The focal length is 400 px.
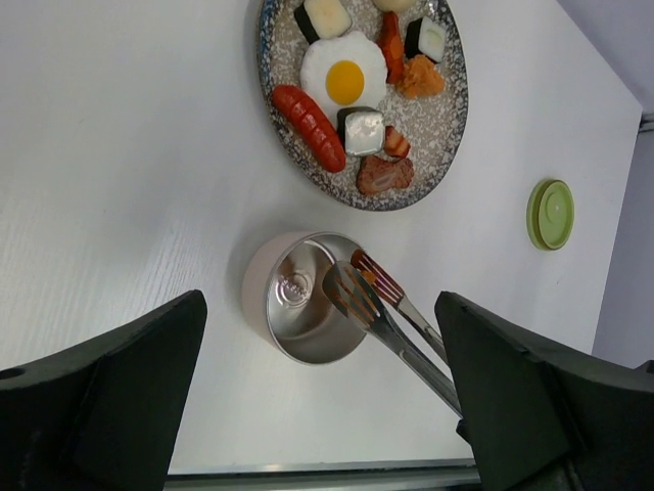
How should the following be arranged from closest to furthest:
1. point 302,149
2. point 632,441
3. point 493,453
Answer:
point 632,441
point 493,453
point 302,149

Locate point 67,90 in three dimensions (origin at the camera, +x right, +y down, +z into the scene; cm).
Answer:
(-18.7, -11.4, 28.2)

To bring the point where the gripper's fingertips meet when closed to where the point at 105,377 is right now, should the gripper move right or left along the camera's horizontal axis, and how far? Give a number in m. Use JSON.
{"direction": "left", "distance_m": 0.044}

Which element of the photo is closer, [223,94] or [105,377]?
[105,377]

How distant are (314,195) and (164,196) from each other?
0.14 metres

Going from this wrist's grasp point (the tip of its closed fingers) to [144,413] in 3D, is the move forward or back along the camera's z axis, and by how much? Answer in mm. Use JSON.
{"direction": "back", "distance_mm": 50}

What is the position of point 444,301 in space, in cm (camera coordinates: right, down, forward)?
(4.2, 1.9, 14.4)

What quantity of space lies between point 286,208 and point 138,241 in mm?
134

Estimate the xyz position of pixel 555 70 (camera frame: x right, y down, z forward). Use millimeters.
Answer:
(355, -280, 616)

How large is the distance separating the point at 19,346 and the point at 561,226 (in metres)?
0.70

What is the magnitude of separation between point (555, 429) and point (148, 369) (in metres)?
0.09

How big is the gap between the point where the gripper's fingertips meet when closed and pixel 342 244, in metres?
0.22

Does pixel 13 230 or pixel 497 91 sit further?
pixel 497 91

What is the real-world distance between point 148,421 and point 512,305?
594 mm

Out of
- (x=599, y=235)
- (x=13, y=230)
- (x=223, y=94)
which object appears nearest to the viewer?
(x=13, y=230)

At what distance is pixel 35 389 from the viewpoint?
62 millimetres

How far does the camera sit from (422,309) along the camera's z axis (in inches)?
19.45

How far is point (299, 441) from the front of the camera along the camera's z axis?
0.41 metres

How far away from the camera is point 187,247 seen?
0.34 m

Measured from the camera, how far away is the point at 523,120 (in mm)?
579

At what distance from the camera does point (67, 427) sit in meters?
0.07

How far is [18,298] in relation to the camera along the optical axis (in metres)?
0.28

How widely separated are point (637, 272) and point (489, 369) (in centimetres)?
89.6

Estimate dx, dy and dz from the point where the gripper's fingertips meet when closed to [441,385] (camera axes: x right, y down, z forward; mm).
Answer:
(84, 79, 138)

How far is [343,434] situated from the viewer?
1.448ft

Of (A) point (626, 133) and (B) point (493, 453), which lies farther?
(A) point (626, 133)

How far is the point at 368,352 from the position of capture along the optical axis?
45.2 centimetres
